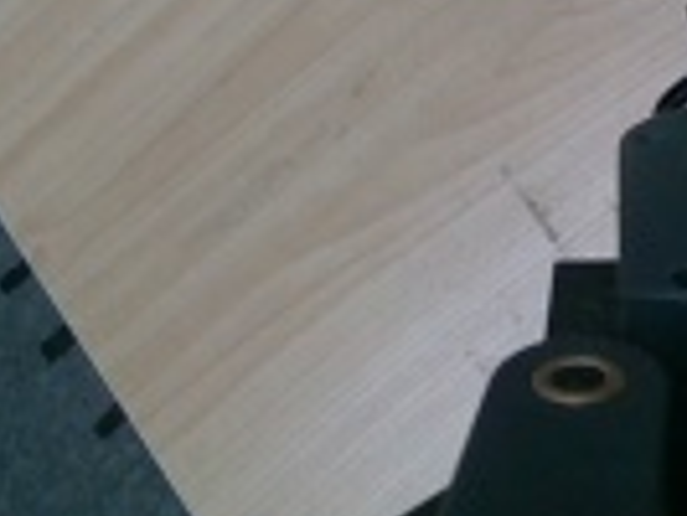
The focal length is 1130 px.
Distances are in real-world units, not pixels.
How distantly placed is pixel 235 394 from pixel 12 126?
13.0cm

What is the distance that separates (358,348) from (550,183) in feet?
0.26

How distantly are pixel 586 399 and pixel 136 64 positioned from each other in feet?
1.19

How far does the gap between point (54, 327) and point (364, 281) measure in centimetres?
85.8

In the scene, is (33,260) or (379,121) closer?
(379,121)

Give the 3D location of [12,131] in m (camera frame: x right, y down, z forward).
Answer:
(-0.112, -0.046, 0.434)

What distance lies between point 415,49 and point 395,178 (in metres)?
0.04

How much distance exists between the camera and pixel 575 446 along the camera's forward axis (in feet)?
0.22

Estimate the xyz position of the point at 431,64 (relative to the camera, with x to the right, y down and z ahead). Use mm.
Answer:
(28, -62, 363)

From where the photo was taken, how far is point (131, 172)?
410 mm

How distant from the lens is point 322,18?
381 millimetres

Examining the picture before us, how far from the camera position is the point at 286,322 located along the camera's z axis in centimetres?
38.1

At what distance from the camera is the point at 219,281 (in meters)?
0.39

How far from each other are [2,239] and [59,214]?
82.5 cm

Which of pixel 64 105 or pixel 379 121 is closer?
pixel 379 121

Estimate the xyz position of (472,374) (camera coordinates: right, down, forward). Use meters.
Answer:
(0.040, 0.036, 0.351)

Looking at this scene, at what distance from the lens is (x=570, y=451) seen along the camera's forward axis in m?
0.07

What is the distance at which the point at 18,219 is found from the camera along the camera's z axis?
0.43 metres

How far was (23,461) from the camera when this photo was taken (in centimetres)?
119.0

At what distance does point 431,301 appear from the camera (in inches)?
14.10
